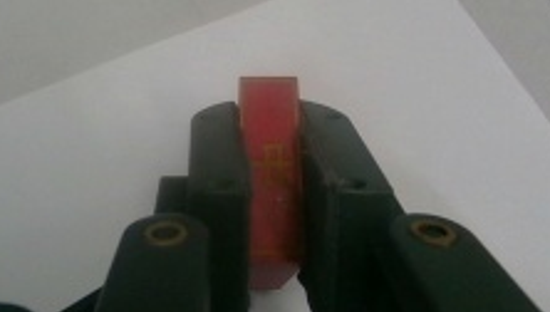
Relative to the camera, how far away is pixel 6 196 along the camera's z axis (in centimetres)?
13.0

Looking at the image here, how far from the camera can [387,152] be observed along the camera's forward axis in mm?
138

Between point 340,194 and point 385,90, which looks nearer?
point 340,194

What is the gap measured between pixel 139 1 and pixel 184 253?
10.6cm

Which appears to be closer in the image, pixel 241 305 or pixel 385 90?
pixel 241 305

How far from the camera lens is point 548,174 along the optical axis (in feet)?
0.452

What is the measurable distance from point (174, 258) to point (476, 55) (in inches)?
4.45

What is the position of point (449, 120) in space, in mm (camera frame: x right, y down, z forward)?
(44, -9, 142)

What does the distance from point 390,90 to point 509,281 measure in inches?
3.33

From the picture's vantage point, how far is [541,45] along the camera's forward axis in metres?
0.151

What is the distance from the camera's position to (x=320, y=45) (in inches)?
5.84

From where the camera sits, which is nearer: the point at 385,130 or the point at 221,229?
the point at 221,229

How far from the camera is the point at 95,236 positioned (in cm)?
12.8

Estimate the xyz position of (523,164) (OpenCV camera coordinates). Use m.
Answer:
(0.060, 0.002, 0.139)

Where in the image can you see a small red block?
[271,194]

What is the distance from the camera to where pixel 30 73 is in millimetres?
143

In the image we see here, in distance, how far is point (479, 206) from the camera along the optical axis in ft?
0.440
